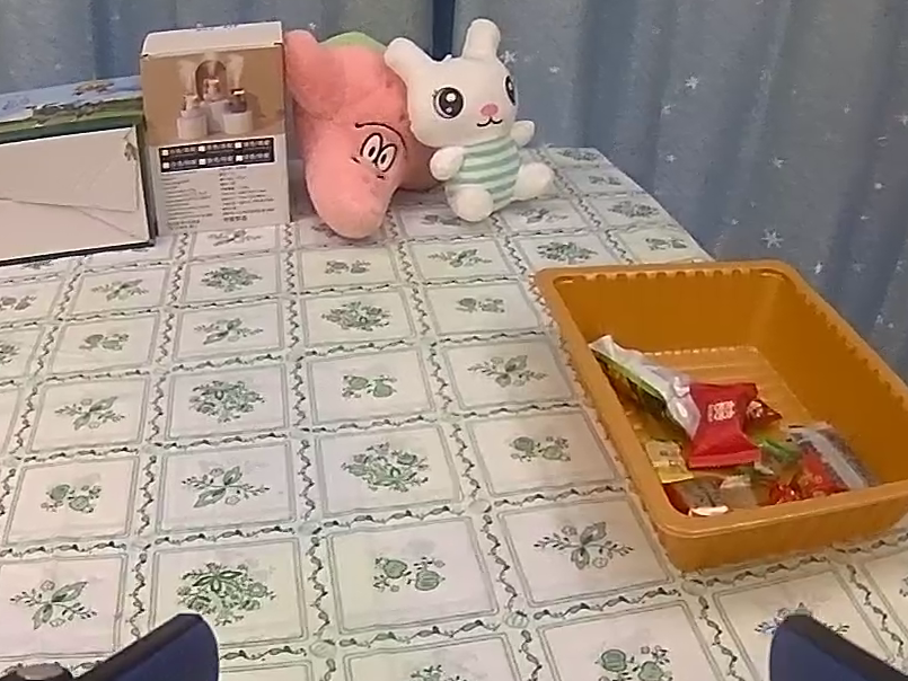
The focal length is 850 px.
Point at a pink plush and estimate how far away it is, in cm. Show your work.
Location: (353, 147)
Opposite edges: (300, 139), (409, 118)
Size in pixels = sqrt((409 - 300)**2 + (139 - 118)**2) = 111 px
Physical size ~ 10.7 cm
Distance = focal length * physical size / size in pixels = 850 * 10.7 / 111 = 81.9 cm
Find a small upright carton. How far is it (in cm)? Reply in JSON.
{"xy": [219, 127], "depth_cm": 71.7}
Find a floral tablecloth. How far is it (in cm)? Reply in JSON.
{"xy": [246, 484], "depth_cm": 50.3}
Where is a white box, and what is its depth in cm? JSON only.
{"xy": [15, 202], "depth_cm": 67.7}
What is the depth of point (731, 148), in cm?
106.1
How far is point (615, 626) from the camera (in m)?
0.432
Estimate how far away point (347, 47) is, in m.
0.757
